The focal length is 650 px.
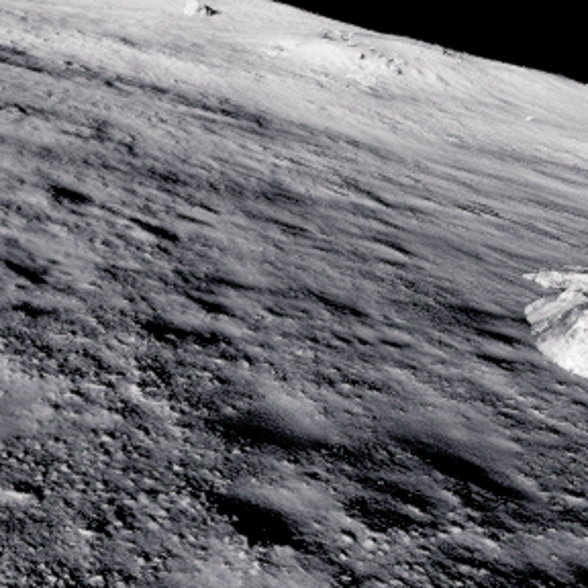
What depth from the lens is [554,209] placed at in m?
24.0

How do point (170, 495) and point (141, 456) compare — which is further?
point (141, 456)

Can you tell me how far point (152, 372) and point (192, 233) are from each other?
205 inches

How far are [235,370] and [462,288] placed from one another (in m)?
5.96

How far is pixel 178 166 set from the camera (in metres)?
16.6

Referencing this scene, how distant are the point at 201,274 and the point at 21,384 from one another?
395 centimetres

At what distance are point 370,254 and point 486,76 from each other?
56.2m

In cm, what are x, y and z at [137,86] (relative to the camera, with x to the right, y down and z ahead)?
(-767, -1037, 3211)

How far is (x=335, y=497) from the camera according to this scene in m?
5.07

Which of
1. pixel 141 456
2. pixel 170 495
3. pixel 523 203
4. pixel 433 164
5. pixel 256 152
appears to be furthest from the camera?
pixel 433 164

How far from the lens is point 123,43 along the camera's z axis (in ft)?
157

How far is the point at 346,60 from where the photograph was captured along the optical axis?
2136 inches

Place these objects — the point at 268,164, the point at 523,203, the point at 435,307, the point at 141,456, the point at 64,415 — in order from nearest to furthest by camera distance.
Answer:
the point at 141,456
the point at 64,415
the point at 435,307
the point at 268,164
the point at 523,203

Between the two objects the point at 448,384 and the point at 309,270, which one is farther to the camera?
the point at 309,270

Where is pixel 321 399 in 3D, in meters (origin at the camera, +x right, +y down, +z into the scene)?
(0.30, 0.95, 6.63)

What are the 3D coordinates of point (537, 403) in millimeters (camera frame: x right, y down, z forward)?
(2749, 1176, 7413)

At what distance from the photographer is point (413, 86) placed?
170 feet

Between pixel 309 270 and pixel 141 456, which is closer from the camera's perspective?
pixel 141 456

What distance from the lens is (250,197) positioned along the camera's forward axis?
15.1m

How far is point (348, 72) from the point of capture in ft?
171

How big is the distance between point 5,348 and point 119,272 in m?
2.72

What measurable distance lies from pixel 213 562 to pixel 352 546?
891 millimetres

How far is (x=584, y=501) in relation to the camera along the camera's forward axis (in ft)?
18.2
